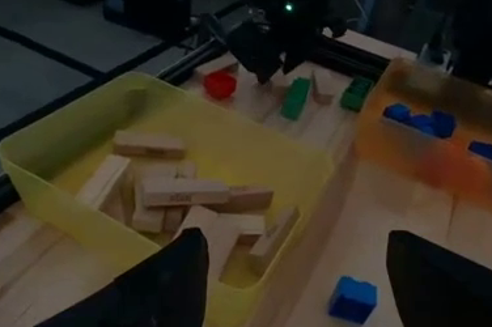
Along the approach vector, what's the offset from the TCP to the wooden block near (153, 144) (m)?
around 0.353 meters
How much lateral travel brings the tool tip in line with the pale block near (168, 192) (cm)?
9.9 centimeters to the left
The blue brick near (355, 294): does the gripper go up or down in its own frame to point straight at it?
down
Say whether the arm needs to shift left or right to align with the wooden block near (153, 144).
left
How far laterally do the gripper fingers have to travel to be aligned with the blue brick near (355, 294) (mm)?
62 millimeters to the right
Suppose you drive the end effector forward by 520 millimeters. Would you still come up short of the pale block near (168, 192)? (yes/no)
no
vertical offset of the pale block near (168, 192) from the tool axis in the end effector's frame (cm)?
8.7 centimeters down
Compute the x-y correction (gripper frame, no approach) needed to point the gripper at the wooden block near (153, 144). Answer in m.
0.135 meters to the left, 0.068 meters down
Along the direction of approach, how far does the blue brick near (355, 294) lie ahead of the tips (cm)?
around 19.6 centimeters
